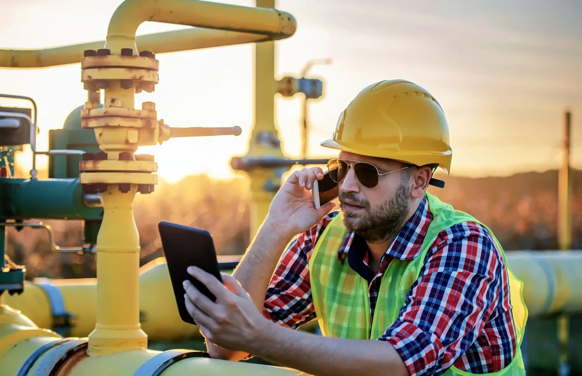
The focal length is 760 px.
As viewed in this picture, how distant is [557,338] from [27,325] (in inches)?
249

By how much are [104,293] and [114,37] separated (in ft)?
2.72

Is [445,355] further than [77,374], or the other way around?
[77,374]

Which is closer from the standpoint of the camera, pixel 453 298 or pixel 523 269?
pixel 453 298

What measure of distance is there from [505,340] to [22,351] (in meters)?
1.69

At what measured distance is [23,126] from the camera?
293cm

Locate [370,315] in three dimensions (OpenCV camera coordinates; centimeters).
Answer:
(24, 39, 232)

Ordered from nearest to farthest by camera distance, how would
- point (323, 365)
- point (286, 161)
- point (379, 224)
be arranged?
point (323, 365)
point (379, 224)
point (286, 161)

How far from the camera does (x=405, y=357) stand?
184 cm

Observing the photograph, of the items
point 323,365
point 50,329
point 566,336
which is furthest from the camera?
point 566,336

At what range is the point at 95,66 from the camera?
2398 millimetres

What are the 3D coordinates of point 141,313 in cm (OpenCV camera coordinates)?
(-88, 74, 447)

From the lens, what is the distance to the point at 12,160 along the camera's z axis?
328cm

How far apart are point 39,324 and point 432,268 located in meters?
2.92

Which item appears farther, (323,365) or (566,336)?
(566,336)

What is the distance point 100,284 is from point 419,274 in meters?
1.05

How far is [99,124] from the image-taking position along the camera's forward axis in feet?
7.85

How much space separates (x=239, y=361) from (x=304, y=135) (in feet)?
18.8

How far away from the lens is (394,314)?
2.19m

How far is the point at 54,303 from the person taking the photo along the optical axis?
4.32m

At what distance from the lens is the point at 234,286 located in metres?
1.74

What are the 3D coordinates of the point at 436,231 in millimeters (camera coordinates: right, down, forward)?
(424, 127, 2197)

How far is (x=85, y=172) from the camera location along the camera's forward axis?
2438 mm
